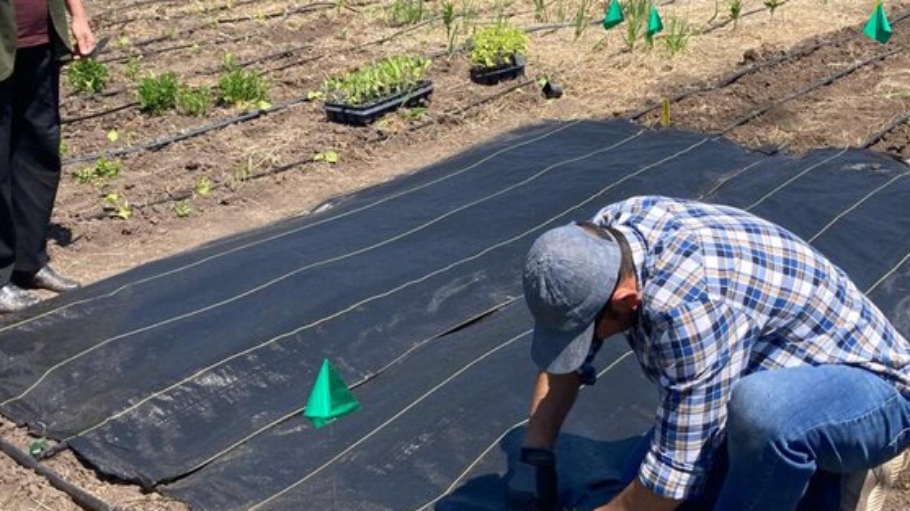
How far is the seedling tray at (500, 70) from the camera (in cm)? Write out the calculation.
Edge pixels: (469, 77), (525, 65)
Real span: about 35.0 cm
Span in pixels = sqrt((525 - 469)^2 + (77 - 65)^2) = 57 px
Focal length: about 1180 px
Distance = focal length * real span / span in pixels = 1180 * 35.0 / 57 = 724.6 cm
